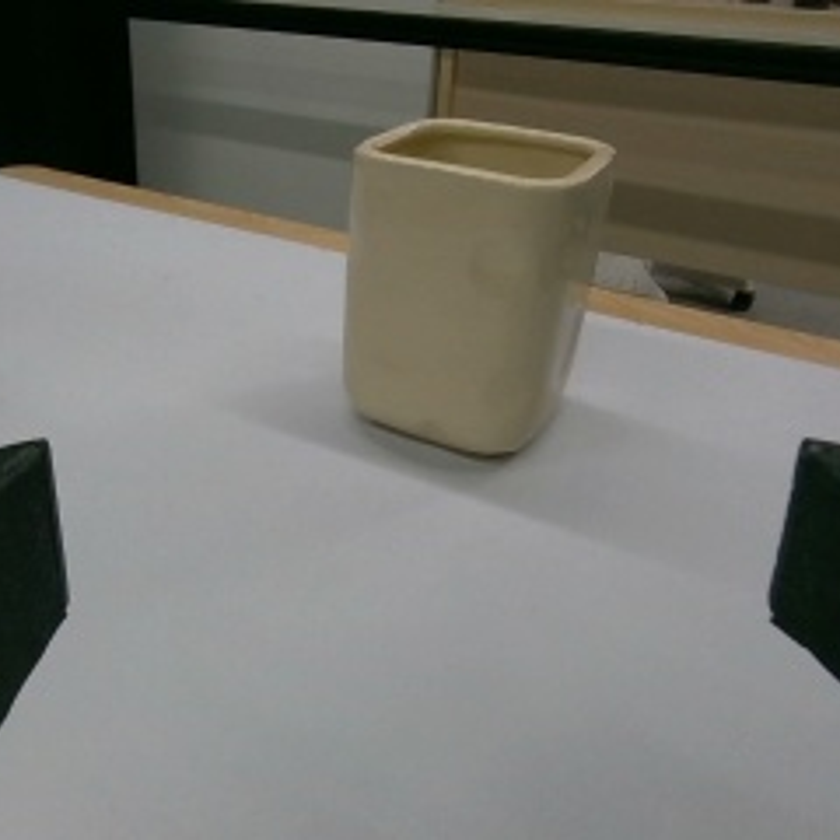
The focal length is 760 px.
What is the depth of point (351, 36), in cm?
116.4
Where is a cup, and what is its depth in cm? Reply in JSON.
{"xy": [477, 194], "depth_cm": 23.9}
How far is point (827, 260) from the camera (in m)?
1.252
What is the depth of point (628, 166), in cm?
134.2
